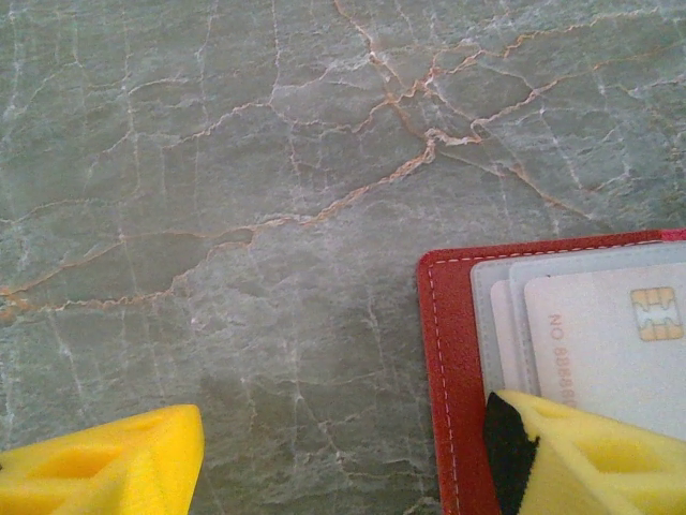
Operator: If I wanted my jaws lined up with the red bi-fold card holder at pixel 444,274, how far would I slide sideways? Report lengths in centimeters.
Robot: 2.5 centimeters to the right
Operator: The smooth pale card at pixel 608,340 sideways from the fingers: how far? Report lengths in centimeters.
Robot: 5.8 centimeters to the right
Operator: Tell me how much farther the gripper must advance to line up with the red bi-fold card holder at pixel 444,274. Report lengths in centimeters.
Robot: 2.3 centimeters
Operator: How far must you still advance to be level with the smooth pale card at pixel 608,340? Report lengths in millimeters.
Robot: 6 millimeters
